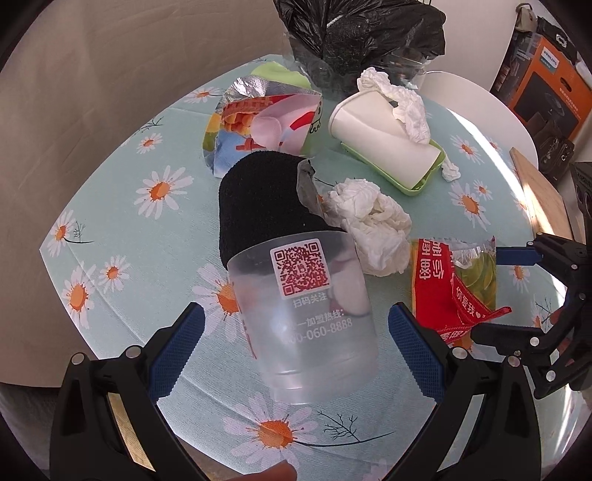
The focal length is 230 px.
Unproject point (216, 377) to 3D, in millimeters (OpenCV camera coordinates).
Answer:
(-50, 88, 121)

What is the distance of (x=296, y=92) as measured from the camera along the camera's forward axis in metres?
0.136

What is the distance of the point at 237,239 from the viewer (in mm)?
117

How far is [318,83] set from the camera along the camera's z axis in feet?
0.840

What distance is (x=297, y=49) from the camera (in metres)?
0.219

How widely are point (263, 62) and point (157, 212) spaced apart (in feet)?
1.330

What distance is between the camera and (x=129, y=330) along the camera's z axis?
0.420ft

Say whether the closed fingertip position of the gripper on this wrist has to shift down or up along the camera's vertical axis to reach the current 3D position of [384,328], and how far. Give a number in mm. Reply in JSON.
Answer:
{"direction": "down", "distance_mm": 26}

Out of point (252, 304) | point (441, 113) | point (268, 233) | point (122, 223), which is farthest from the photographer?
point (441, 113)

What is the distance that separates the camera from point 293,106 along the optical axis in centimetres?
14.1

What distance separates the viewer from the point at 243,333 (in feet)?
0.449

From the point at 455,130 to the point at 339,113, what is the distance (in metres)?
0.281

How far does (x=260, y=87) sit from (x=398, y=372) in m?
0.227

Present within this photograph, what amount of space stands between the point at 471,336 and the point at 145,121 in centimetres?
68.0

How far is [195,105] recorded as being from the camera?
27.1 cm

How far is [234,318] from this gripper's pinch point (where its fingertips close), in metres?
0.045

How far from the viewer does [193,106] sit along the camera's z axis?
26.9cm

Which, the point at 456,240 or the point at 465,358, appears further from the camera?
the point at 456,240

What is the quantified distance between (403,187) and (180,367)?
20.2cm

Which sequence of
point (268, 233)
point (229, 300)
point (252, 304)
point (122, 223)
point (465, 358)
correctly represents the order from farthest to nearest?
point (122, 223)
point (229, 300)
point (268, 233)
point (252, 304)
point (465, 358)

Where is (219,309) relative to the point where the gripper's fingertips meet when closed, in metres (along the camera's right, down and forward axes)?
(-0.051, 0.012, 0.013)

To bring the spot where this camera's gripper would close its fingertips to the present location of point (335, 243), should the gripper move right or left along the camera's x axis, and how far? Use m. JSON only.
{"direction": "right", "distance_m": 0.017}

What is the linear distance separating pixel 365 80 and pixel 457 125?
253 mm

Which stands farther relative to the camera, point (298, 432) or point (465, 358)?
point (298, 432)

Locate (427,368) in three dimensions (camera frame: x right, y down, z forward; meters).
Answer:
(0.050, 0.048, 0.065)

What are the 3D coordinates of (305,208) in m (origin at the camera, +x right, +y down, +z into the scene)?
(0.005, -0.017, 0.121)

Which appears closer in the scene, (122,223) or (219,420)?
(219,420)
